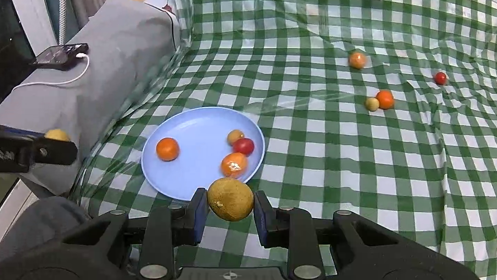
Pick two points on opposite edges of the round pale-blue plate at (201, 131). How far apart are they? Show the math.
Physical size ≈ 20.0 cm
Opposite edges: (142, 169), (261, 132)
Size in pixels = √((261 - 142)² + (169 - 132)²) = 125 px
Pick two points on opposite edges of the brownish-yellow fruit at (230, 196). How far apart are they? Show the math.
Physical size ≈ 2.2 cm
Opposite edges: (220, 217), (239, 181)
Size in pixels = √((239 - 220)² + (217 - 181)²) = 41 px
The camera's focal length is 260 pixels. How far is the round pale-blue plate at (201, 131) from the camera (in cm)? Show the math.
Depth = focal length · physical size / size in pixels = 260 · 20.0 / 125 = 41.6 cm
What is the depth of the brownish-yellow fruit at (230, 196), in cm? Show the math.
Depth = focal length · physical size / size in pixels = 260 · 2.2 / 41 = 14.0 cm
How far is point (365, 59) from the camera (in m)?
0.539
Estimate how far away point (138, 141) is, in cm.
45.6
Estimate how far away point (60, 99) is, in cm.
37.8
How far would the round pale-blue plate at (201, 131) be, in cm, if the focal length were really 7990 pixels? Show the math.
Depth = focal length · physical size / size in pixels = 7990 · 20.0 / 125 = 1278.4 cm
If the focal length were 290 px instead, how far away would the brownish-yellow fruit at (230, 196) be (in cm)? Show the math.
Depth = focal length · physical size / size in pixels = 290 · 2.2 / 41 = 15.6 cm
